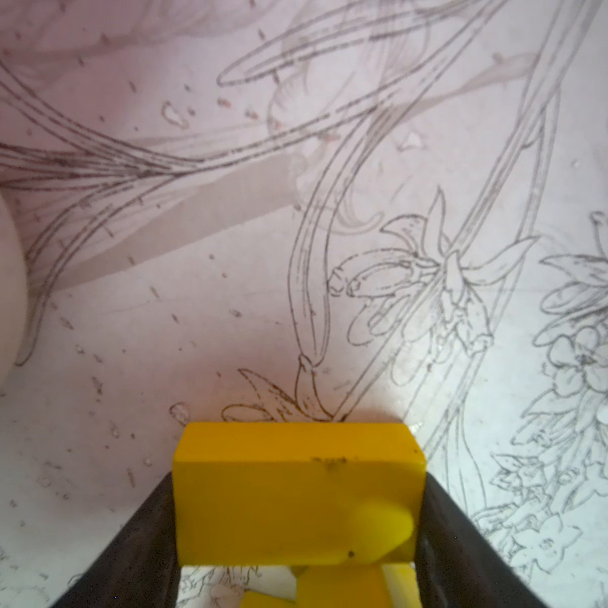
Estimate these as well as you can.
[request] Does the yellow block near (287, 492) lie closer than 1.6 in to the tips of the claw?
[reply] yes
